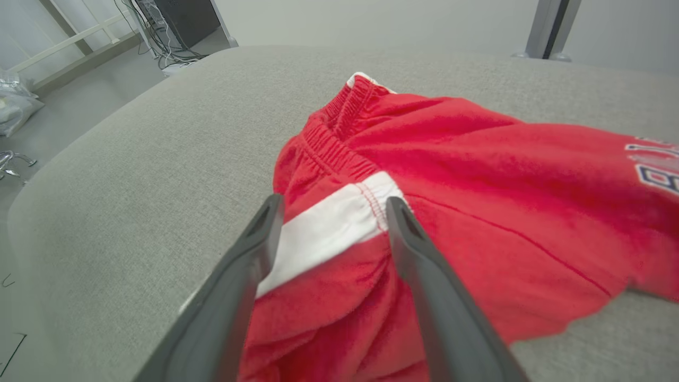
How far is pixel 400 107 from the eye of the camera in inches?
7.95

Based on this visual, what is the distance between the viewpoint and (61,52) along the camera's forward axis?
6.642 feet

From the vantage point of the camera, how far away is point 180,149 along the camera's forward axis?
0.277 meters

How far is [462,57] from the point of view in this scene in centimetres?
29.7

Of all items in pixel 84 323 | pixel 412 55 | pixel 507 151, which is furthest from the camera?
pixel 412 55

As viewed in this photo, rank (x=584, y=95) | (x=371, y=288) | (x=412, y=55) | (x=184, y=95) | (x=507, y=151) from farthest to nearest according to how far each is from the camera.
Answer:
(x=184, y=95) > (x=412, y=55) > (x=584, y=95) > (x=507, y=151) > (x=371, y=288)

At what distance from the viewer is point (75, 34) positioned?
6.710 ft

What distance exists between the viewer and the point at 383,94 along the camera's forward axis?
0.216 meters

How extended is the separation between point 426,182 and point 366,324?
8.3 cm

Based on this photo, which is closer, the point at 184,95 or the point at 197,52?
the point at 184,95

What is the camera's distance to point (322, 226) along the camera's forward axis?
0.108m

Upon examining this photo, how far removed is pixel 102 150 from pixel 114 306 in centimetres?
25.1

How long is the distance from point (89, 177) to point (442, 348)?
0.404 metres

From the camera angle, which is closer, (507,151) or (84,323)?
(507,151)

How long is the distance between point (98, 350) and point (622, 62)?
77.5 centimetres

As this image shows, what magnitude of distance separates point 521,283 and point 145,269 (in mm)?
239

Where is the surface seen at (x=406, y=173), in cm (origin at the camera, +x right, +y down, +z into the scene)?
(4.1, -0.9, 15.5)

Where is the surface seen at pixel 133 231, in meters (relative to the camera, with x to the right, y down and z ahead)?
(-0.178, 0.037, 0.221)

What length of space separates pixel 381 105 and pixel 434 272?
6.45 inches

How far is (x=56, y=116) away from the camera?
1.608 meters

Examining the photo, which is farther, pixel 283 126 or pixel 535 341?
pixel 283 126

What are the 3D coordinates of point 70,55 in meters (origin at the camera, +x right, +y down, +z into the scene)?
(-2.274, -1.132, 2.074)

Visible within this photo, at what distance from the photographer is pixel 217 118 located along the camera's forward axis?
0.301 metres
